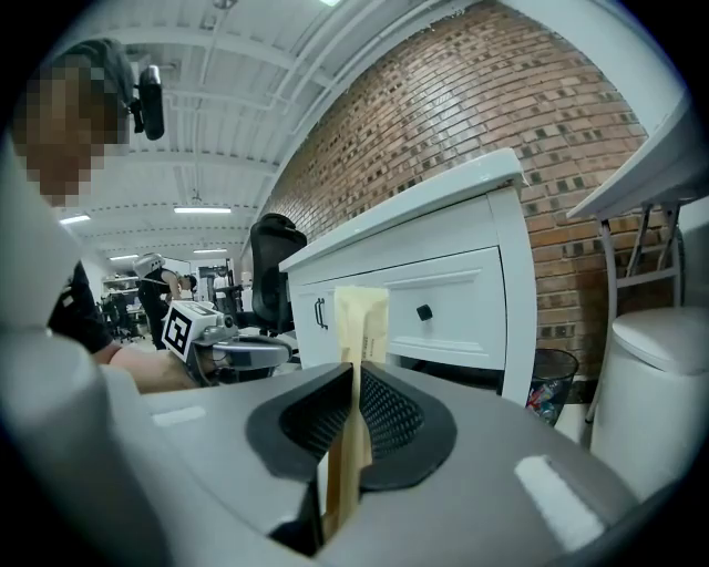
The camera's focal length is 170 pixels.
viewer distance to the spot at pixel column 337, row 196	1.25 m
the spot at pixel column 224, row 377 to the spot at pixel column 326, row 176 dist	1.58 m
range the spot at pixel column 248, row 167 to the spot at pixel column 497, row 348	3.42 m
the spot at pixel column 497, row 348 camera depth	0.23 m
nearer item, the spot at pixel column 224, row 377 vs the spot at pixel column 271, row 189	the spot at pixel column 224, row 377
